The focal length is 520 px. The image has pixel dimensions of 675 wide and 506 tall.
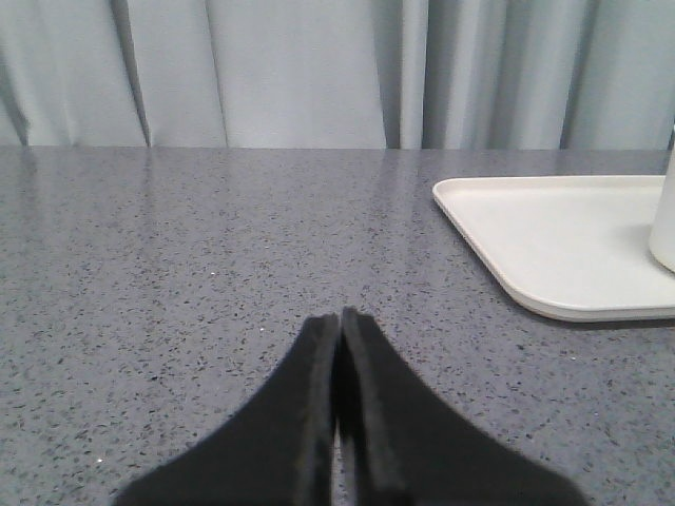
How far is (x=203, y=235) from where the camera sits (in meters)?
0.374

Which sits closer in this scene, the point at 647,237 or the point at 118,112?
the point at 647,237

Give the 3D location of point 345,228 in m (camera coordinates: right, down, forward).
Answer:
(0.005, -0.001, 0.392)

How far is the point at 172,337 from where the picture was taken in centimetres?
25.9

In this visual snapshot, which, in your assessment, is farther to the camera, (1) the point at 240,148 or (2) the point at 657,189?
(1) the point at 240,148

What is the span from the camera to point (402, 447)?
0.214ft

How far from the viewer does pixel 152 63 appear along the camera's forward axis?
21.64 inches

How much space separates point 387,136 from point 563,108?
208 mm

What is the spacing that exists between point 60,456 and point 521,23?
581 millimetres

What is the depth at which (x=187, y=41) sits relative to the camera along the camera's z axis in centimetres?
54.3

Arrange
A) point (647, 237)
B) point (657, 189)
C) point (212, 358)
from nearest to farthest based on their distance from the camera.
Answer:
point (212, 358), point (647, 237), point (657, 189)

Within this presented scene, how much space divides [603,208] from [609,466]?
0.291 m

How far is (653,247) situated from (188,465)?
35.7 cm

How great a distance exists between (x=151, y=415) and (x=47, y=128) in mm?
479

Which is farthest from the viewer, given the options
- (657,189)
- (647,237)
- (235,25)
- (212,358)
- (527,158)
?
(527,158)

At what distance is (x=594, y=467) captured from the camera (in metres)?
0.191

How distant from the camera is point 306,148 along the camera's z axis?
0.604 m

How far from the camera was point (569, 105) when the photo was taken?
2.017ft

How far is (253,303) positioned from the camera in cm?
29.0

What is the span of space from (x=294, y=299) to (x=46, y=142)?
1.445 ft

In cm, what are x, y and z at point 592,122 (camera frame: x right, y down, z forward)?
(30.4, -12.8, 62.4)

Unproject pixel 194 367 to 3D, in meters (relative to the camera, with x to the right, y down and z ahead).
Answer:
(-0.066, 0.063, 0.239)
